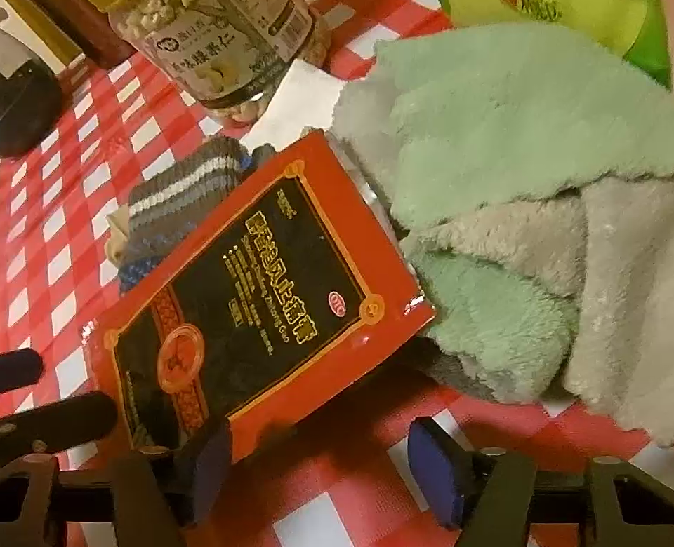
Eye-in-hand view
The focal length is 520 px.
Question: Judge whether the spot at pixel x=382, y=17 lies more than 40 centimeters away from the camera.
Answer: no

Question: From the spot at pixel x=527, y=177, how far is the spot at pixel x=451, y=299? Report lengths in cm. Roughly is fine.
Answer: 5 centimeters

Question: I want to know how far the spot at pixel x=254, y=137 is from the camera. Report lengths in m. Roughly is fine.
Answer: 0.30 meters

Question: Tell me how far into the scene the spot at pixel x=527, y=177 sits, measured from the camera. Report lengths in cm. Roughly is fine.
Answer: 16 centimeters

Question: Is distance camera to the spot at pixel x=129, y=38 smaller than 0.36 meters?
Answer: yes

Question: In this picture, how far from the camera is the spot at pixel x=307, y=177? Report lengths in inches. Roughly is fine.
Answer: 8 inches

